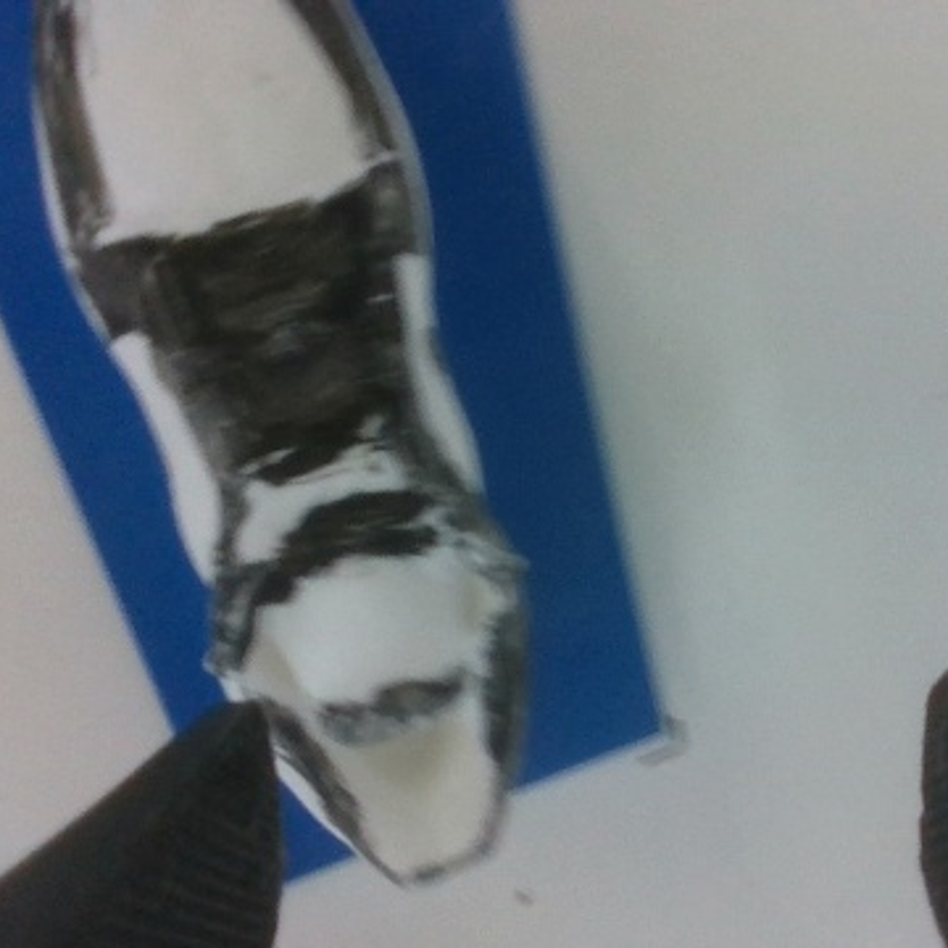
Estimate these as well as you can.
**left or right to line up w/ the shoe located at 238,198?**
Left

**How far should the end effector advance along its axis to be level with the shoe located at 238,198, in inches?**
~2.3 in

